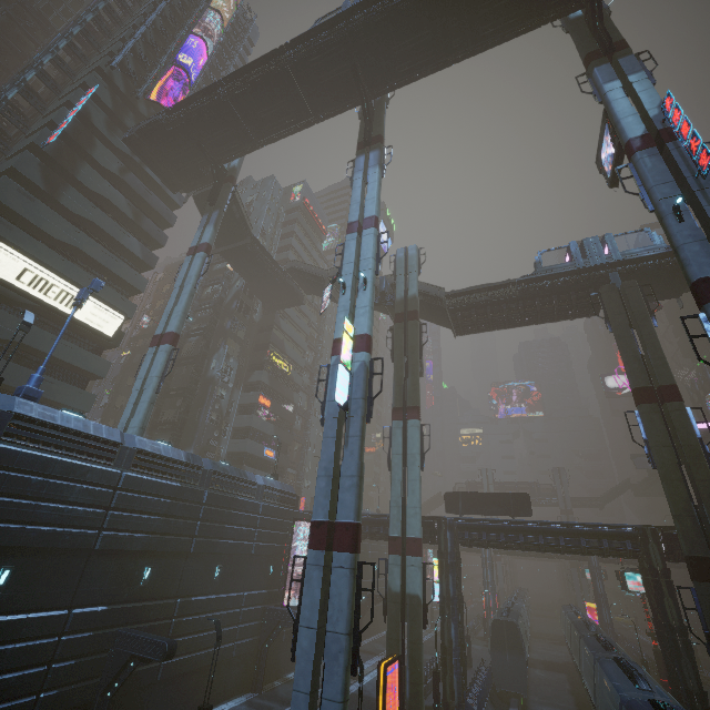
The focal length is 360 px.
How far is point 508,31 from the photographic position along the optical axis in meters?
24.4

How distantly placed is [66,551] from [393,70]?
118 ft

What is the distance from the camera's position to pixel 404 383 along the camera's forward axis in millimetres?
28359

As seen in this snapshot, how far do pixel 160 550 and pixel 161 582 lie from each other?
1.84 m

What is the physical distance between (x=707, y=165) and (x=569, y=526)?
83.8 ft

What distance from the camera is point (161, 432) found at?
38062 mm

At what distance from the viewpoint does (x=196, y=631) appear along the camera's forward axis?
2148cm

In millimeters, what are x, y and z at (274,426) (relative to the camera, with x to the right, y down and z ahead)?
(-10556, 9392, 46594)

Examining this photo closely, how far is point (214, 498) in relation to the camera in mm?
23953

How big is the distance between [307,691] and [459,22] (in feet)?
123

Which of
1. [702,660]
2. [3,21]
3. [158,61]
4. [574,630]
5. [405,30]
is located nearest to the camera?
[405,30]

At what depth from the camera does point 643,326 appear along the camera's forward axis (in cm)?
2320

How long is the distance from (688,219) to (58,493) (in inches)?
1167

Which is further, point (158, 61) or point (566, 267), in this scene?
point (158, 61)

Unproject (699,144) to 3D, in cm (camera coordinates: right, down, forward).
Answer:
(1434, -875, 1478)

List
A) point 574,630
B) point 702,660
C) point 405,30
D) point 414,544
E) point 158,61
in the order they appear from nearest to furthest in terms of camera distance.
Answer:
1. point 414,544
2. point 405,30
3. point 574,630
4. point 158,61
5. point 702,660

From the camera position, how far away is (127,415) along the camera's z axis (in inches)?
928

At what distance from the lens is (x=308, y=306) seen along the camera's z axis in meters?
60.1

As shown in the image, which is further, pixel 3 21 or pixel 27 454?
pixel 3 21

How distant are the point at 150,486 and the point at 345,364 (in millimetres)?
13309

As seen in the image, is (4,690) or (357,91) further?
(357,91)

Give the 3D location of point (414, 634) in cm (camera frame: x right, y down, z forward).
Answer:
(345, 1623, 2066)

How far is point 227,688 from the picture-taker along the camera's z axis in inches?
914
